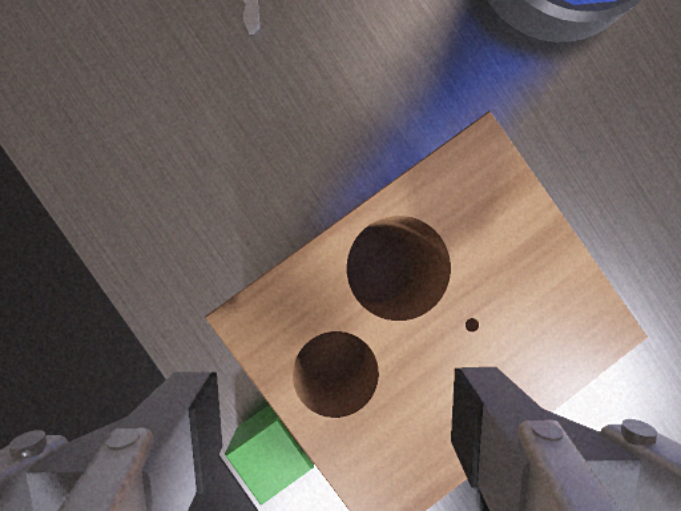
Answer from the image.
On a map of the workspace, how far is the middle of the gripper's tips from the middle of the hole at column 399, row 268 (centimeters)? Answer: 3.8 cm
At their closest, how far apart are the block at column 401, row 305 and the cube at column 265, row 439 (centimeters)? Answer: 1.4 cm
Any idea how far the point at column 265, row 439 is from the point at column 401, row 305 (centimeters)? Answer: 8.1 cm
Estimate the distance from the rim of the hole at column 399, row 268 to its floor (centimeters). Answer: 4.9 cm
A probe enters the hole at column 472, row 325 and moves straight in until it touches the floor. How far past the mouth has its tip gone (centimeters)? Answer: 0.4 cm
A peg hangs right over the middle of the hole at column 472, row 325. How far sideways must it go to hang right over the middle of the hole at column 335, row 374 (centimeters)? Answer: 4.7 cm
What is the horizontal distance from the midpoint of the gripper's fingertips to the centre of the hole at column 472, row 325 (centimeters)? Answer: 4.8 cm
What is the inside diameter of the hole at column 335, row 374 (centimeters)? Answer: 2.8 cm
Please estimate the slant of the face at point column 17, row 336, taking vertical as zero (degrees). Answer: 90°
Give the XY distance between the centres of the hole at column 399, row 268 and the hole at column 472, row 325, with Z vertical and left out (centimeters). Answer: 3.0 cm
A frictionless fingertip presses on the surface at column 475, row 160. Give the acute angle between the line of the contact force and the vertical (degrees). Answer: 0°
